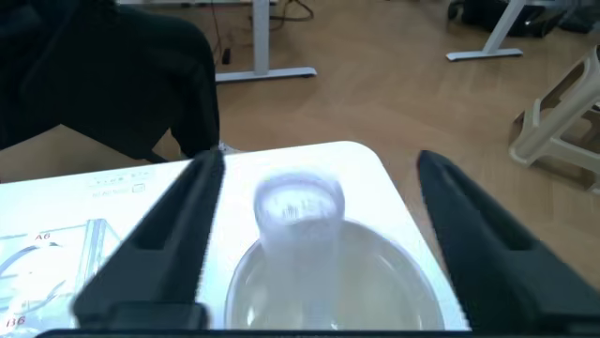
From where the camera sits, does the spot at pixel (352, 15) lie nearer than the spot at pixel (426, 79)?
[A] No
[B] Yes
[A] No

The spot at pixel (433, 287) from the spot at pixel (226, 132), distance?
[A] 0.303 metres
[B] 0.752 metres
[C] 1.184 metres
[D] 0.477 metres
[C] 1.184 metres

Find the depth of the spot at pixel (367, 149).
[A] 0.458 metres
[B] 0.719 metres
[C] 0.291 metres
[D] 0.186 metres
[C] 0.291 metres

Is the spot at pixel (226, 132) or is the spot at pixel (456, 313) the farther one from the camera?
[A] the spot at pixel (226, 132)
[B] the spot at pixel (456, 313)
[A] the spot at pixel (226, 132)

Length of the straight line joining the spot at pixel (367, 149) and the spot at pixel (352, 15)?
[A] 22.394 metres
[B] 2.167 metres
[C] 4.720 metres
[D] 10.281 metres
[B] 2.167 metres

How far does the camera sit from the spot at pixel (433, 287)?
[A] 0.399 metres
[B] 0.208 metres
[B] 0.208 metres

